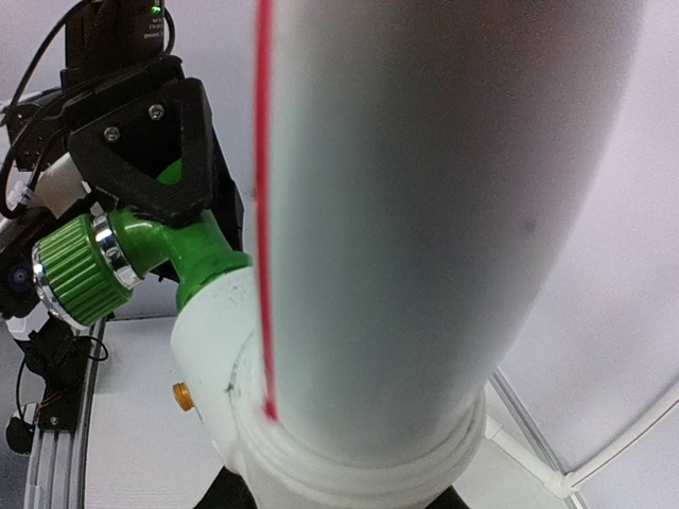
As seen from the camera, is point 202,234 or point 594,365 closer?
point 202,234

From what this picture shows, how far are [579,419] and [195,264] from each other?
0.63 meters

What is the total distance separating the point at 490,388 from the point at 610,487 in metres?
0.30

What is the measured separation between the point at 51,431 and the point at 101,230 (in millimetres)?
543

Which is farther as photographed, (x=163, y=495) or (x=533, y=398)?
(x=533, y=398)

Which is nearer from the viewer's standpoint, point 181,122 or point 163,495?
point 181,122

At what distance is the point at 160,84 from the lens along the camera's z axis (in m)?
0.15

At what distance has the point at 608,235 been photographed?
0.42 m

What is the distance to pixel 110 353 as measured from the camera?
1.870ft

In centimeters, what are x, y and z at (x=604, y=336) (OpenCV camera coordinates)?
(40.0, 12.0, 42.6)

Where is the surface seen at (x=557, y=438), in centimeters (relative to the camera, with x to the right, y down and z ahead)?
(39.4, 32.0, 50.0)

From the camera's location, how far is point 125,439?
446mm

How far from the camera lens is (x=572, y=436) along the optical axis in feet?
1.54

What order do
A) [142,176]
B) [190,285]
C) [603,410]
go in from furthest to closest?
[603,410] > [142,176] > [190,285]

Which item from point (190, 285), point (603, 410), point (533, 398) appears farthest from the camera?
point (533, 398)

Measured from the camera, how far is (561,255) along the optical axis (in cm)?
50.6

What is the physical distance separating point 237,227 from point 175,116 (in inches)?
2.23

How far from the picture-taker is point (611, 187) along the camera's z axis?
403 millimetres

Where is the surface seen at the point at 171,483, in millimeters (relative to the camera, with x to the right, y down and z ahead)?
(-224, 318, 410)

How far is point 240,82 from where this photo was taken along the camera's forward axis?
19.25 inches

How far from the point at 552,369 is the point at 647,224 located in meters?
0.30

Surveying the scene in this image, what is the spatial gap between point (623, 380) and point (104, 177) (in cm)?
60.7

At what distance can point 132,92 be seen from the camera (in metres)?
0.14
